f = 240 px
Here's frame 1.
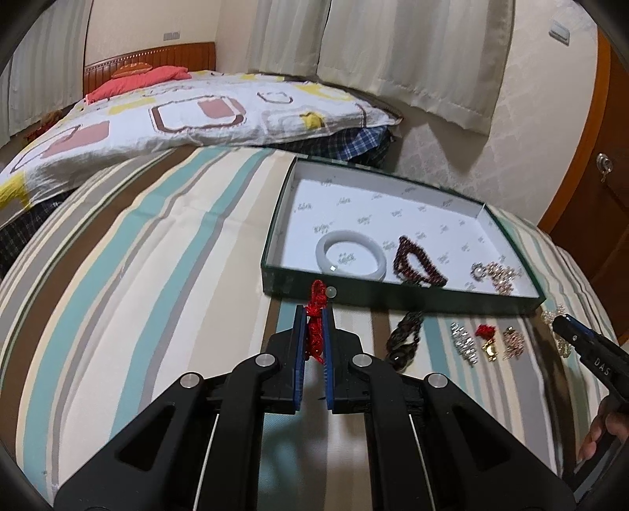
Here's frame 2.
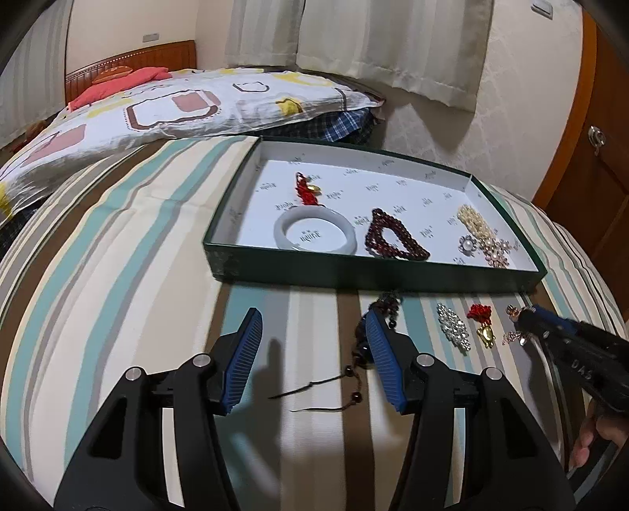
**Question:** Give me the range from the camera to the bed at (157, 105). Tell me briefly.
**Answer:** Roughly 45.0 centimetres.

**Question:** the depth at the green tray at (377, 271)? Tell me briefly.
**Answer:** Estimated at 15.8 centimetres.

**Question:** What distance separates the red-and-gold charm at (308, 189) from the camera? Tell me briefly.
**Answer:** Somewhere near 24.6 centimetres.

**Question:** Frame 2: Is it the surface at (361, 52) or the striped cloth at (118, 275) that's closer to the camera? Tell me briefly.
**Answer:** The striped cloth at (118, 275), by the look of it.

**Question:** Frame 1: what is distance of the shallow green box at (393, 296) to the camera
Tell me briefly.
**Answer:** 18.5 centimetres from the camera.

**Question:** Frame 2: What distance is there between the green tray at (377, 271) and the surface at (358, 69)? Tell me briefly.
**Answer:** Best guess: 92.8 centimetres.

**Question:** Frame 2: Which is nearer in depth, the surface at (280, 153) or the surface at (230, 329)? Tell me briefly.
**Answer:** The surface at (230, 329) is nearer the lens.

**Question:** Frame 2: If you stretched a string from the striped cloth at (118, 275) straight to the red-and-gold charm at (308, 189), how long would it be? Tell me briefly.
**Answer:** My estimate is 20.1 centimetres.

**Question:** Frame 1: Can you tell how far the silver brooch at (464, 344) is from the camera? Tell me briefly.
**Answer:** Looks like 17.5 centimetres.

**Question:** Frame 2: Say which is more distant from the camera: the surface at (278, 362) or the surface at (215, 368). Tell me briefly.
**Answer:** The surface at (278, 362), by depth.

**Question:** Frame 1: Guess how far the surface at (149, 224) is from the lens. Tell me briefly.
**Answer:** The surface at (149, 224) sits about 22.5 centimetres away.

